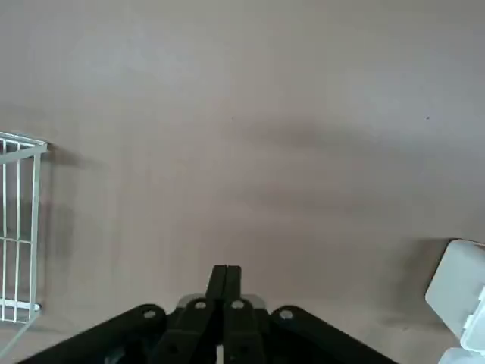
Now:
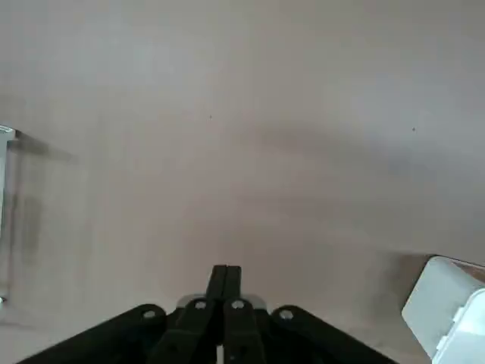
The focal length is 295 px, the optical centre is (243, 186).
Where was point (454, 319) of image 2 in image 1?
[479, 298]
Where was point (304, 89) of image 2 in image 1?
[320, 86]
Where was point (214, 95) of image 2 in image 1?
[235, 97]
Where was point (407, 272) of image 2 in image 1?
[427, 257]
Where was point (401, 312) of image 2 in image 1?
[424, 296]
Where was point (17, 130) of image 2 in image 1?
[48, 143]
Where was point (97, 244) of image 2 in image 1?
[127, 247]
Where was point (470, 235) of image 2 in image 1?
out of view
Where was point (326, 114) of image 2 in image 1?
[342, 109]
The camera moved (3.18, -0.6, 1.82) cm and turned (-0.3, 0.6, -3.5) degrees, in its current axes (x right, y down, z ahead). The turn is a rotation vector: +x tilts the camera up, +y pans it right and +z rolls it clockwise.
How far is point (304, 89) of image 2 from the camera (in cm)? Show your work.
Same point in image 1: (320, 86)
Lens distortion: small
With the camera's turn undone = (320, 86) rotated by (0.3, -0.6, 3.5) degrees = (323, 89)
Disparity in x = 323 - 304 = 19 px
Pixels from centre = 323 - 243 = 80 px
Depth = (focal length · move right - pixels from centre · move ahead) / disparity = (295 · 3.18 - 80 · 1.82) / 19 = (938.1 - 145.6) / 19 = 792.5 / 19 = 41.7 cm
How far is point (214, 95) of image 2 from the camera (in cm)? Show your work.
Same point in image 1: (235, 97)
Lens distortion: small
With the camera's turn undone = (235, 97) rotated by (0.3, -0.6, 3.5) degrees = (237, 95)
Disparity in x = 237 - 214 = 23 px
Pixels from centre = 237 - 243 = -6 px
Depth = (focal length · move right - pixels from centre · move ahead) / disparity = (295 · 3.18 - (-6) · 1.82) / 23 = (938.1 - (-10.92)) / 23 = 949.02 / 23 = 41.3 cm
